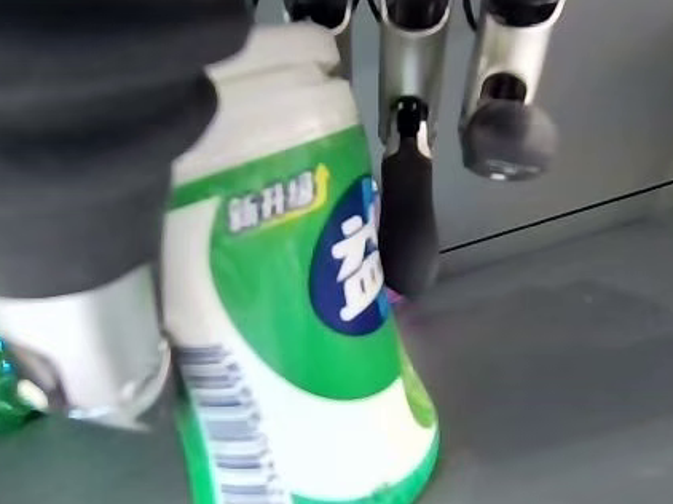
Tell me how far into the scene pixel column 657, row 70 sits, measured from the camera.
The depth is 26.6 cm.
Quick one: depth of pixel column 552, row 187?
Approximately 28.4 cm.
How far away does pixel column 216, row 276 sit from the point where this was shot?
Maybe 8.1 cm.
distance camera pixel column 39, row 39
Roughly 4.6 cm from the viewpoint.
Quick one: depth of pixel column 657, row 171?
About 27.4 cm from the camera.
